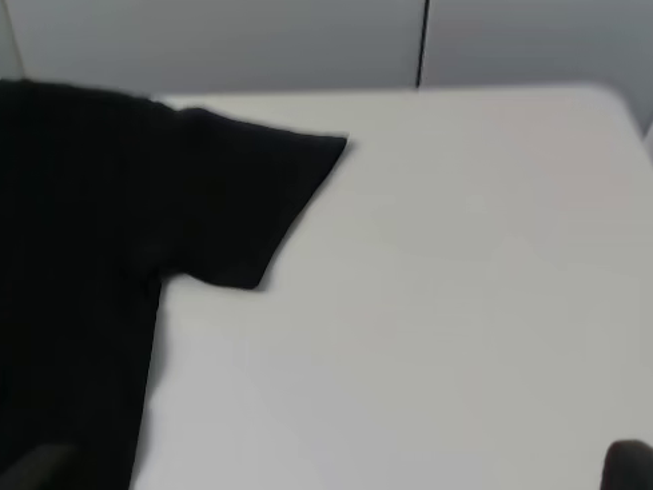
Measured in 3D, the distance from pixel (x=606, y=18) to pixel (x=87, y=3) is 472 millimeters.
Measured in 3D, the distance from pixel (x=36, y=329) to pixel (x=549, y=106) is 445 millimeters.
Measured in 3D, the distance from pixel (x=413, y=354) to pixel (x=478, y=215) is 140 millimeters.
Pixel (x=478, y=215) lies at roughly 584 millimeters from the camera.
